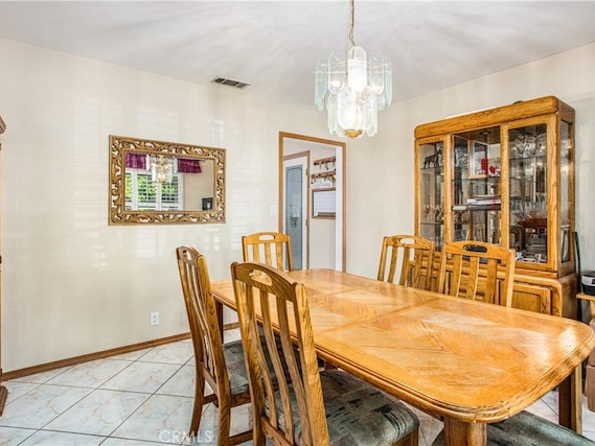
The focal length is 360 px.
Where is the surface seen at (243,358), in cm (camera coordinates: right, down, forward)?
(-27, 68, 179)

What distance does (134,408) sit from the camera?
214 centimetres

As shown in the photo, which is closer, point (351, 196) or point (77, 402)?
point (77, 402)

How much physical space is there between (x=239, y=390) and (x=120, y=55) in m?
2.59

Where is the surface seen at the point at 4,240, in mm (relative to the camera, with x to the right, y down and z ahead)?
(-2049, 124, 2477)

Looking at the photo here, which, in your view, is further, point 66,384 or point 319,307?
point 66,384

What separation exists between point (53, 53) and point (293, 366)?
2934mm

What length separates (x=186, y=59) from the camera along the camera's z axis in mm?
2785

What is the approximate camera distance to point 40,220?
8.53 feet

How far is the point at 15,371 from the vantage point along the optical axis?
2.53 meters

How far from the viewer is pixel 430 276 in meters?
2.23

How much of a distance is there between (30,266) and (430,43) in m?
3.31

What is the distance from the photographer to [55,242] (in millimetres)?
2669

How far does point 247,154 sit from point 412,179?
175 centimetres

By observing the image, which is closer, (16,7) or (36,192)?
(16,7)

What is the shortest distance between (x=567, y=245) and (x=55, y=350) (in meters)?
3.88

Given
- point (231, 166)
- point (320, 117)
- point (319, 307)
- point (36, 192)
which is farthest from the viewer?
point (320, 117)

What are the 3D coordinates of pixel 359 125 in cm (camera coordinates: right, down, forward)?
(33, -53, 193)

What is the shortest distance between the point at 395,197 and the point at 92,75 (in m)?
3.06

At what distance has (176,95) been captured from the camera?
320 cm

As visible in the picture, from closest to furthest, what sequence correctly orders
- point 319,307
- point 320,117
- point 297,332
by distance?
point 297,332
point 319,307
point 320,117

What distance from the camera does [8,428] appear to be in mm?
1960

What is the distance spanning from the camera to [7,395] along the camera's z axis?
2.29 meters
